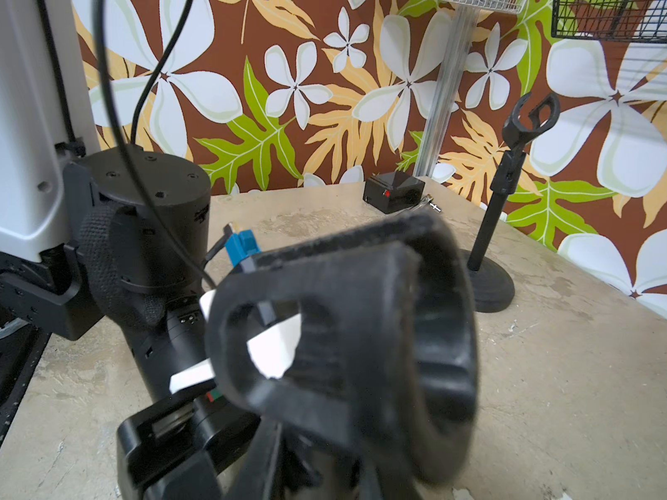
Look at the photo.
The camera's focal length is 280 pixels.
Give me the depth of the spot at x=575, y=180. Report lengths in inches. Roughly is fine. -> The photo places the spot at x=575, y=180 at a depth of 20 inches.
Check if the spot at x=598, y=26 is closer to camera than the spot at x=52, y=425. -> no
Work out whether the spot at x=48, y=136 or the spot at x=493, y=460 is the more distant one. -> Of the two, the spot at x=48, y=136 and the spot at x=493, y=460, the farther is the spot at x=493, y=460.
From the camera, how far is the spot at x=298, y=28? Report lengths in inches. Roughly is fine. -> The distance from the camera to the spot at x=298, y=28 is 20 inches.
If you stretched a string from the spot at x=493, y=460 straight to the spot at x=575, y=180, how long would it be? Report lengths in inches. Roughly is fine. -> distance from the spot at x=493, y=460 to the spot at x=575, y=180 is roughly 18 inches
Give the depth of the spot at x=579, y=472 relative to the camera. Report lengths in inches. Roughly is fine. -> The camera sees the spot at x=579, y=472 at a depth of 9 inches.
